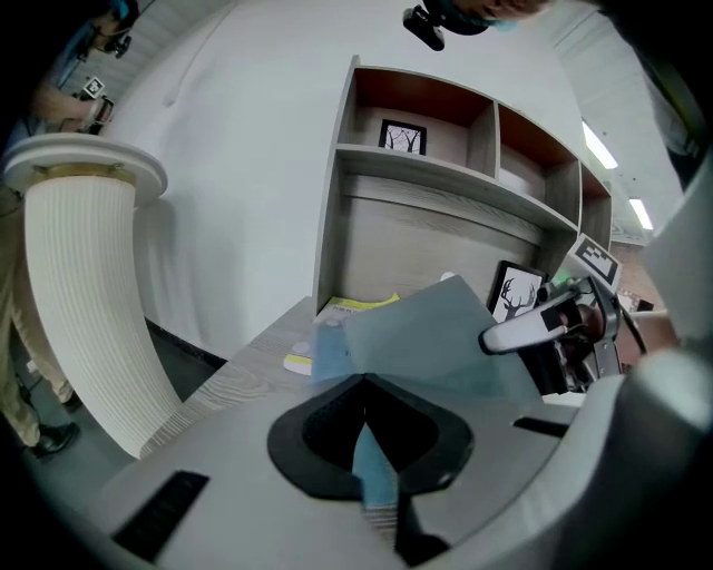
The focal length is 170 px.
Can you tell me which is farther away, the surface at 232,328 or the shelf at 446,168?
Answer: surface at 232,328
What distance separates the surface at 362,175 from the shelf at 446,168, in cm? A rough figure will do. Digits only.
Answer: 19
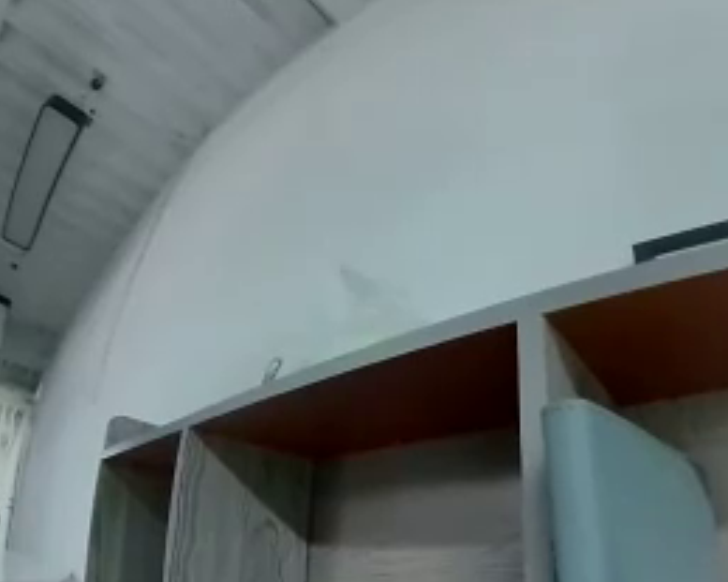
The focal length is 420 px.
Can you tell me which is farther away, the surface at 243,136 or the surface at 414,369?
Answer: surface at 243,136
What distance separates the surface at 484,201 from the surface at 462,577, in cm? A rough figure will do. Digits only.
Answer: 35
